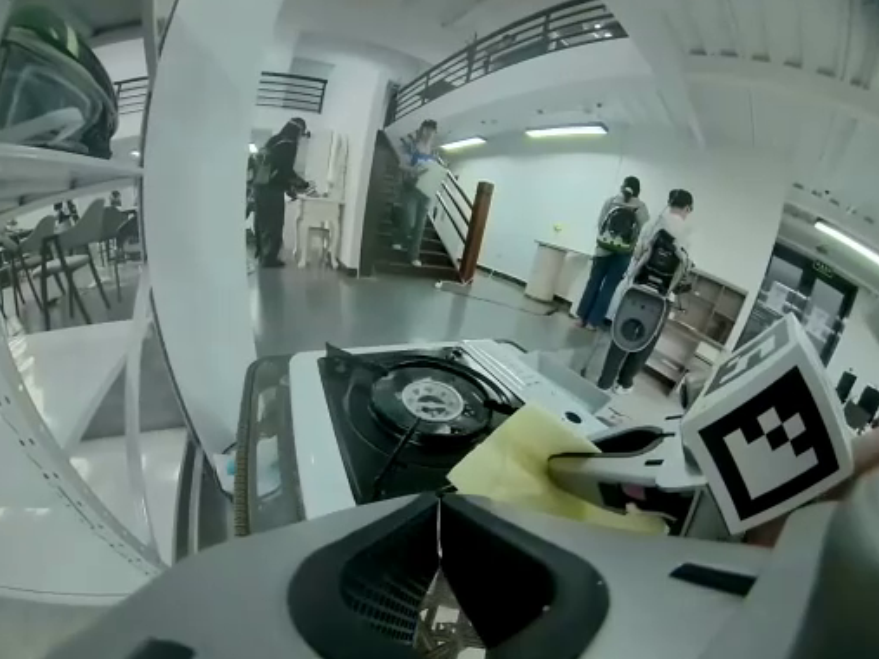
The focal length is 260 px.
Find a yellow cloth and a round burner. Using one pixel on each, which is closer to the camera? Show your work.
Yellow cloth: pixel (507, 467), depth: about 19.6 cm
Round burner: pixel (432, 401), depth: about 28.9 cm
Depths: 19.6 < 28.9
Closer to the camera: yellow cloth
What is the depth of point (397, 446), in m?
0.204
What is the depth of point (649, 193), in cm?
219.3
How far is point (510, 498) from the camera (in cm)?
18.2
